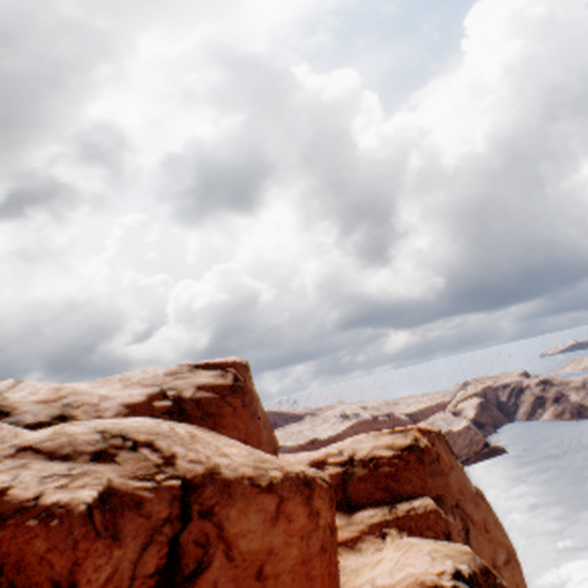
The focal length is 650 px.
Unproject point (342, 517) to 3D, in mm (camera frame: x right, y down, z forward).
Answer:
(3782, 15688, 45695)

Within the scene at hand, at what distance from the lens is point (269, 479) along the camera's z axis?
1224 inches

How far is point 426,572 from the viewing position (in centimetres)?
3167

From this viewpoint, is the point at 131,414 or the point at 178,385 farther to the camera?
the point at 178,385

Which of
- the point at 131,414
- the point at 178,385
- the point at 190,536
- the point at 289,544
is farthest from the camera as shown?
the point at 178,385

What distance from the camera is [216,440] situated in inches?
1335

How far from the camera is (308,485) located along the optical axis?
3209 centimetres

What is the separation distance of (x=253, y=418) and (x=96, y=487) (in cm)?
1478

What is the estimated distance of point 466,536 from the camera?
4961 centimetres

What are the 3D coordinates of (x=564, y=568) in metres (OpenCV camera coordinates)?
(28.16, 28.61, 63.99)

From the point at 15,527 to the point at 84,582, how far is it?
9.77 feet

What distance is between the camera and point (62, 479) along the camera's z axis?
1046 inches

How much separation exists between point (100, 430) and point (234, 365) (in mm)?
12830

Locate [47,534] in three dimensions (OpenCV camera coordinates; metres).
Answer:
(-7.96, 8.15, 23.99)

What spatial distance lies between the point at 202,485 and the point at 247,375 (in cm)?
1470

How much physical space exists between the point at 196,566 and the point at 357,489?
22586 millimetres

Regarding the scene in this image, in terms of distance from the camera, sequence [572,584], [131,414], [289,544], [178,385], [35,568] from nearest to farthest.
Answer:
1. [35,568]
2. [289,544]
3. [131,414]
4. [178,385]
5. [572,584]

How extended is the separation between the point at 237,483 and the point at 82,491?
22.2 feet

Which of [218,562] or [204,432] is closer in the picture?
[218,562]

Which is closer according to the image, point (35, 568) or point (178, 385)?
point (35, 568)

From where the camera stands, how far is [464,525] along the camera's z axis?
165 ft

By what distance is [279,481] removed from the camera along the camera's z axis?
31330 mm

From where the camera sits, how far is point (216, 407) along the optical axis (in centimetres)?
3817
